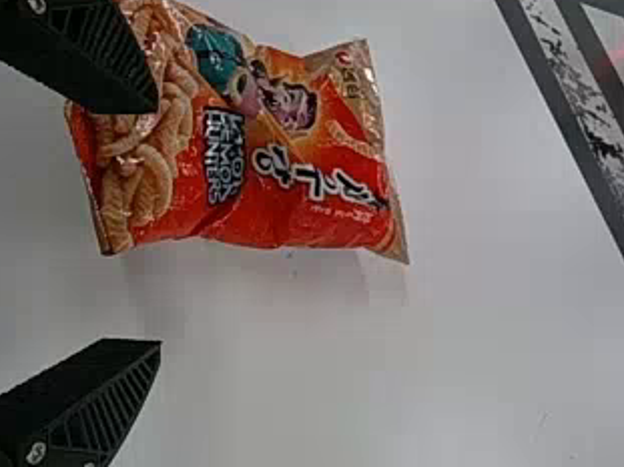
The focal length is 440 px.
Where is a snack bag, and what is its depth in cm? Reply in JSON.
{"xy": [249, 169], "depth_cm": 23.2}
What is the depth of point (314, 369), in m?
0.261
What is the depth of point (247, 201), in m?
0.230
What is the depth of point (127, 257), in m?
0.237
